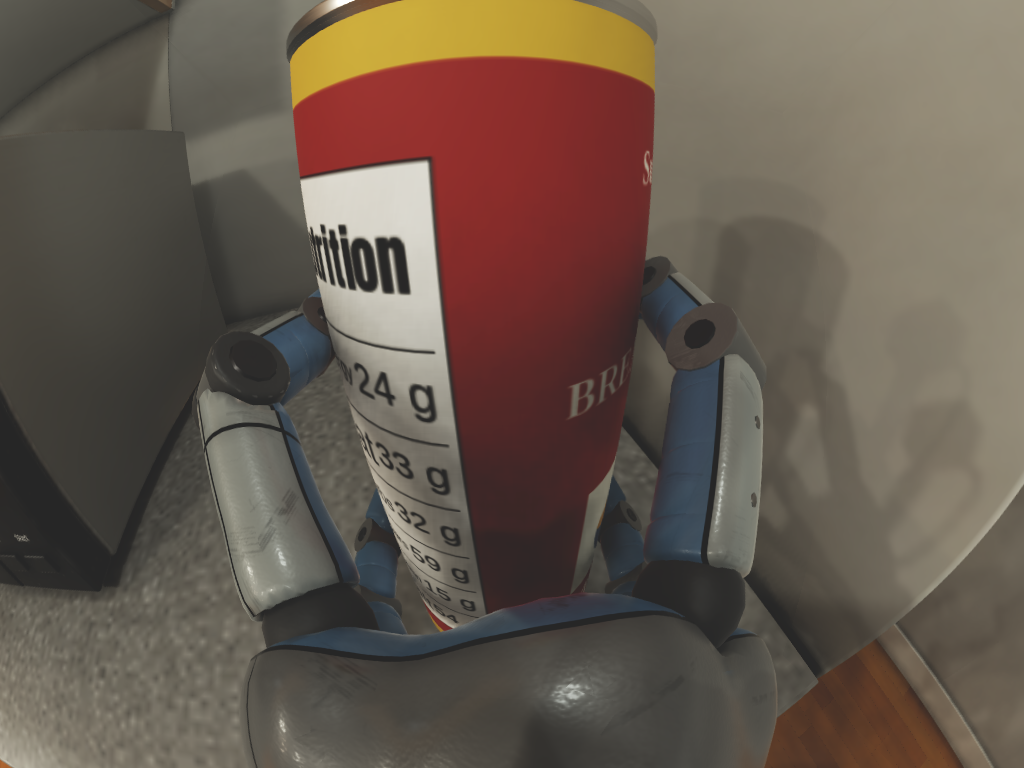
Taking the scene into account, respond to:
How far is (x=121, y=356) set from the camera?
0.208 m

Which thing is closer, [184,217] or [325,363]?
[325,363]

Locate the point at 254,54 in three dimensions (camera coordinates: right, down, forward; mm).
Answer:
(-344, -440, 324)

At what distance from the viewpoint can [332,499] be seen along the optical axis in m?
0.238

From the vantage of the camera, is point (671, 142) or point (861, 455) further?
point (671, 142)

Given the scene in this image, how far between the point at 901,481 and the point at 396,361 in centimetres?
17.3

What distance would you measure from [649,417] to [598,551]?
110 mm

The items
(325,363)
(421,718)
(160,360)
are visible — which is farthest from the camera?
(160,360)

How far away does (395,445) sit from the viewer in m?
0.076

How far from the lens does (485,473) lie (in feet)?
0.243

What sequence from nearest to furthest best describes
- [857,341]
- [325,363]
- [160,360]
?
1. [325,363]
2. [857,341]
3. [160,360]

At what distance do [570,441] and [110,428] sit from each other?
0.323m

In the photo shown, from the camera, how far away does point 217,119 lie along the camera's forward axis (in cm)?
35.4

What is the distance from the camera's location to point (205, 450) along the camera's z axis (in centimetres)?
4.7

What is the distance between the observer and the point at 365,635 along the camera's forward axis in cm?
3.6

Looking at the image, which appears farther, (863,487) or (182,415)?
(182,415)

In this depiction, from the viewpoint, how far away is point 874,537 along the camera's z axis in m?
0.108

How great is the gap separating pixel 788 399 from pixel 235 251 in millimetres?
642

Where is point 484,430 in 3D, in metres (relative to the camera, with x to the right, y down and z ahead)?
(-0.005, 0.008, 0.068)

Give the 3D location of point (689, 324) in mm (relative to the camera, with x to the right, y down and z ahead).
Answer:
(32, -11, 66)

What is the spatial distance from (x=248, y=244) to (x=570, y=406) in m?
0.590

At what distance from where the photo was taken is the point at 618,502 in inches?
5.34

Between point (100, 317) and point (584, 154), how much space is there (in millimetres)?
344
